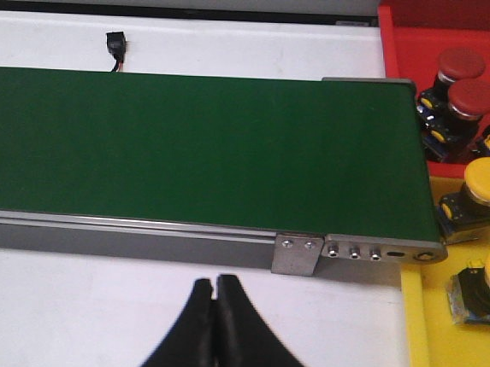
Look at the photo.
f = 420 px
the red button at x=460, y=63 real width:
4 centimetres
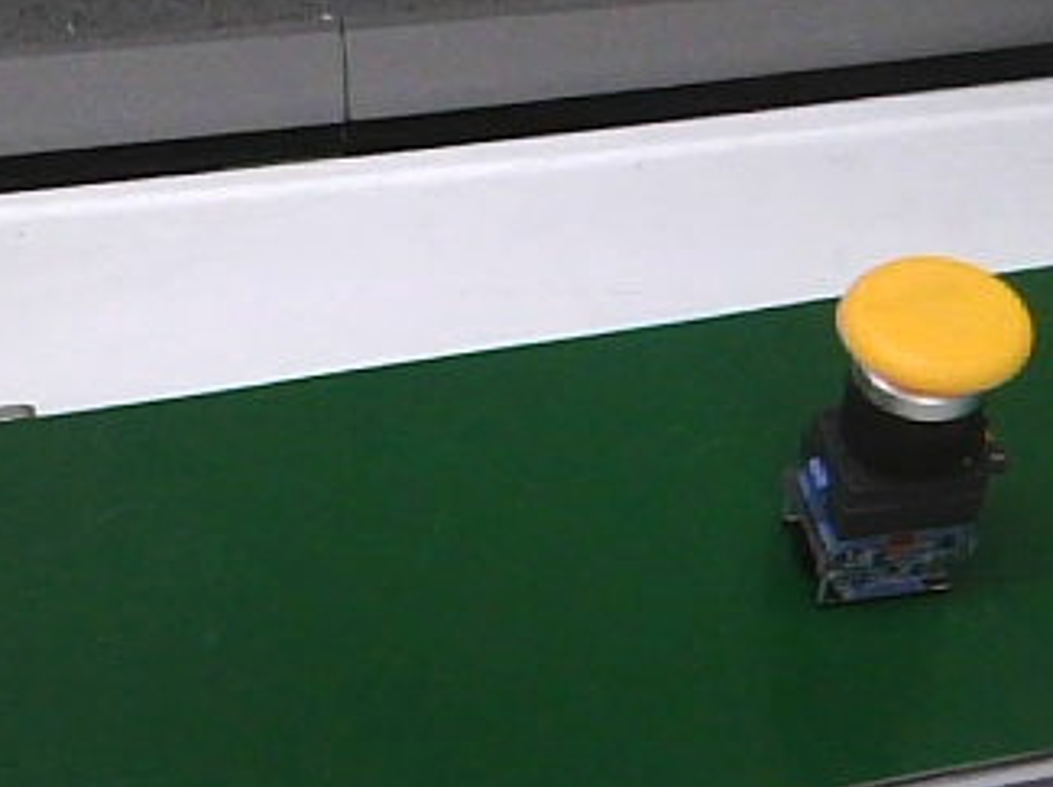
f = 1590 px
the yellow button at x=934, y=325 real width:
4 centimetres
